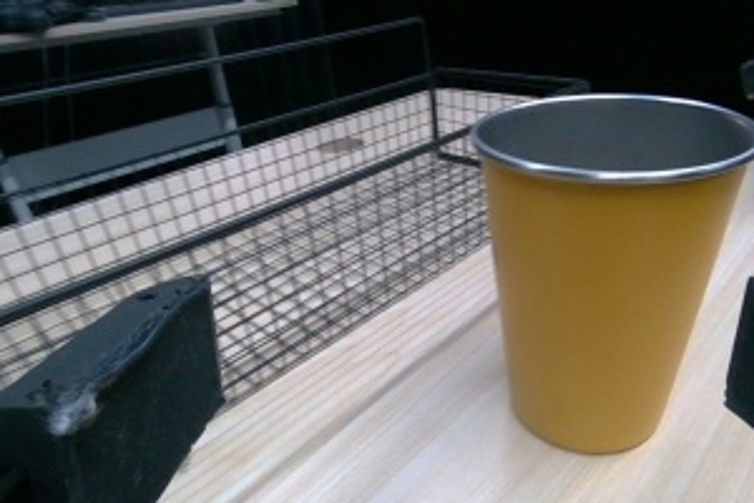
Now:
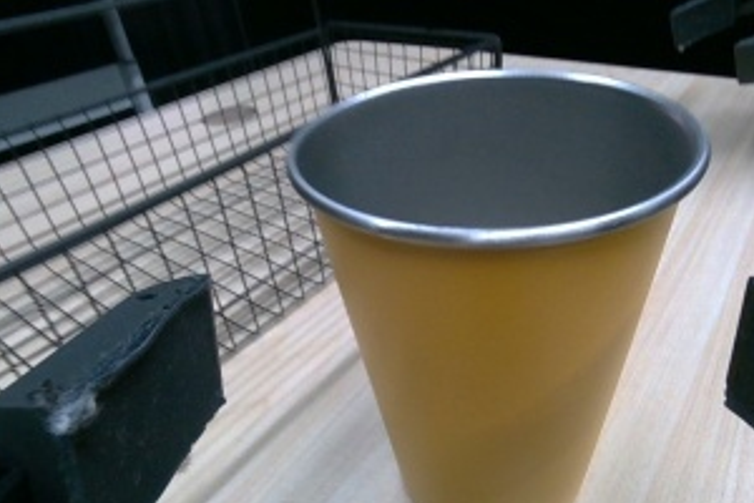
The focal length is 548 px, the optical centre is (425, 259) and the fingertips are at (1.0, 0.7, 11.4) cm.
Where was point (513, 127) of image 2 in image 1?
[613, 135]
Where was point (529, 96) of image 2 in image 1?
[627, 112]
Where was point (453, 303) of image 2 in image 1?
[578, 225]
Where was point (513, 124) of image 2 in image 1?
[614, 133]
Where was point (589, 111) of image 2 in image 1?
[673, 122]
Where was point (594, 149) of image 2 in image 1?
[676, 150]
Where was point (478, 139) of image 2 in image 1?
[585, 143]
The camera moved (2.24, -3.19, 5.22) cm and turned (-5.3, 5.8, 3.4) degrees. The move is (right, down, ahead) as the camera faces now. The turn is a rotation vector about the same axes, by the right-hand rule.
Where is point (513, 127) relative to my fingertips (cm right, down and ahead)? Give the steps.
Match in image 1: (613, 135)
Lens distortion: small
Corrected for the turn = (613, 135) rotated by (5.3, -5.8, -3.4) degrees = (548, 75)
Shift in y = 75 - 127 = -52 px
Pixels from centre = 75 - 259 = -184 px
Depth = (focal length · move down - pixels from centre · move ahead) / shift = (548 · (-3.19) - (-184) · 5.22) / (-52) = (-1748.12 - (-960.48)) / (-52) = -787.64 / (-52) = 15.1 cm
Right of the camera = (x - centre x) · depth / focal length = (513 - 425) · 15.1 / 548 = 2.4 cm
Down from the camera = (y - centre y) · depth / focal length = (127 - 259) · 15.1 / 548 = -3.6 cm
Offset = (right, down, depth) - fingertips = (2.4, -3.6, 15.1) - (1.0, 0.7, 11.4) = (1.4, -4.3, 3.7) cm
Between the fingers? no
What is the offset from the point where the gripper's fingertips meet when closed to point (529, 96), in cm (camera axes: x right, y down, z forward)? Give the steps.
Match in image 1: (627, 112)
Lens distortion: small
Corrected for the turn = (627, 112) rotated by (5.3, -5.8, -3.4) degrees = (561, 51)
Shift in y = 51 - 96 = -45 px
Pixels from centre = 51 - 259 = -208 px
Depth = (focal length · move down - pixels from centre · move ahead) / shift = (548 · (-3.19) - (-208) · 5.22) / (-45) = (-1748.12 - (-1085.76)) / (-45) = -662.36 / (-45) = 14.7 cm
Right of the camera = (x - centre x) · depth / focal length = (529 - 425) · 14.7 / 548 = 2.8 cm
Down from the camera = (y - centre y) · depth / focal length = (96 - 259) · 14.7 / 548 = -4.4 cm
Offset = (right, down, depth) - fingertips = (2.8, -4.4, 14.7) - (1.0, 0.7, 11.4) = (1.8, -5.1, 3.3) cm
Between the fingers? no
